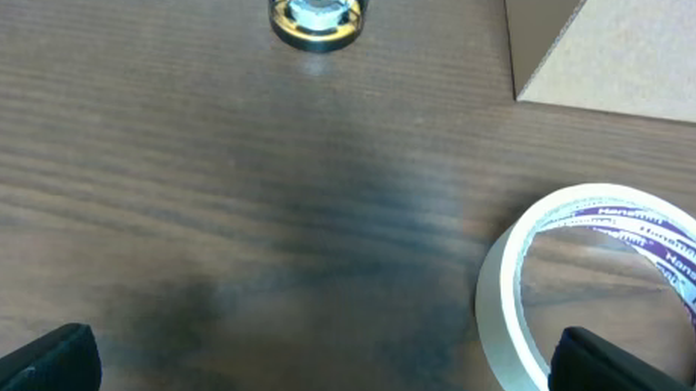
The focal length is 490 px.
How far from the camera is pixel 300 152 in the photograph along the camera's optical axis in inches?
8.02

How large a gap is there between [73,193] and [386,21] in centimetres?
16.1

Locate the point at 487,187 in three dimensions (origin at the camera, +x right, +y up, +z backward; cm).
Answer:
(5.8, 0.4, -20.7)

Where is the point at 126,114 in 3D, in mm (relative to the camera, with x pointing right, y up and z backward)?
(-94, 34, -202)

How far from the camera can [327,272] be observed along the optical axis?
0.184 metres

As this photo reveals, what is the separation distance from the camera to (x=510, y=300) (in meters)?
0.159

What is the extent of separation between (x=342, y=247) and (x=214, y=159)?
0.063 meters

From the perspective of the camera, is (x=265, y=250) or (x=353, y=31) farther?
(x=353, y=31)

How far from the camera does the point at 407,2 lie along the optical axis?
0.813 ft

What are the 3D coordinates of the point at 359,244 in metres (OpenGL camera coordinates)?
(0.004, -0.019, -0.190)

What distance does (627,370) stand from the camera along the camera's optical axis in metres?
0.078

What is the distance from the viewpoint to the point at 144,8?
0.228 metres

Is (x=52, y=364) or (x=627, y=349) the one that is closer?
(x=52, y=364)

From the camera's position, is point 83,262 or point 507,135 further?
point 507,135

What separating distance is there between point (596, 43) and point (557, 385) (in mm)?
145

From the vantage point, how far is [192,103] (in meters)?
0.208

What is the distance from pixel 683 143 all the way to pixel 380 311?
6.38 inches

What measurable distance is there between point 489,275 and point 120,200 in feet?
0.459

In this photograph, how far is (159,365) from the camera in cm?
16.3

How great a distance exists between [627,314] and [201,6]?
0.740ft

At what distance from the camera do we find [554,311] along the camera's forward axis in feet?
0.613

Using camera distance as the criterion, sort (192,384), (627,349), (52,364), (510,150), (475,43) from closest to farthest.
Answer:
(52,364) < (192,384) < (627,349) < (510,150) < (475,43)

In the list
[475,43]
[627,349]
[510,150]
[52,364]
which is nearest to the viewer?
[52,364]
